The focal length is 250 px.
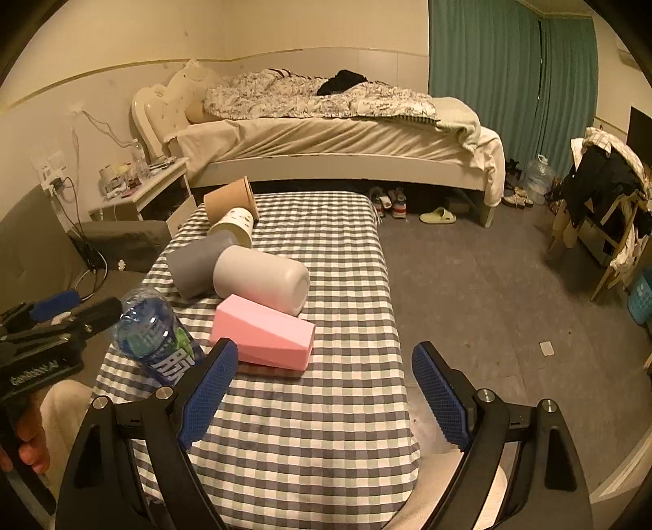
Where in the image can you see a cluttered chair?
(603, 192)

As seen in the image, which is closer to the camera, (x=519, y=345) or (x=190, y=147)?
(x=519, y=345)

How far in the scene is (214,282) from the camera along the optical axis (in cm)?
28.3

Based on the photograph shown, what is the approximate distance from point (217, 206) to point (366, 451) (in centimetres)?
42.5

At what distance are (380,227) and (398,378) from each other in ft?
3.92

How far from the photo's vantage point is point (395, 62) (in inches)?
71.25

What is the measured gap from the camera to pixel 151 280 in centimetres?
35.3

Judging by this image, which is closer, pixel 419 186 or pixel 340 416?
pixel 340 416

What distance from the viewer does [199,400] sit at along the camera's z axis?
7.1cm

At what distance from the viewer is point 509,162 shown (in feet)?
7.51

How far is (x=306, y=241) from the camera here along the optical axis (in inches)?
16.31

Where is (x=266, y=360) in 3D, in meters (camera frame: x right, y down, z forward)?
(-0.058, 0.083, 0.226)

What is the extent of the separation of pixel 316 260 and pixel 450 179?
117.0cm

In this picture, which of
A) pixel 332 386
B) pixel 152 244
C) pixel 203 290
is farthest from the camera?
pixel 152 244

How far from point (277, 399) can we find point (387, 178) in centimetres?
124.0

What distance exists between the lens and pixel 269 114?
1155 millimetres

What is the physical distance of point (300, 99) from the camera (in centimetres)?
121.8

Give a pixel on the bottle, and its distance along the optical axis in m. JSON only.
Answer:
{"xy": [157, 343], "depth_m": 0.175}

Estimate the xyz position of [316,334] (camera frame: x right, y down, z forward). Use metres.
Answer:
(-0.011, 0.070, 0.285)
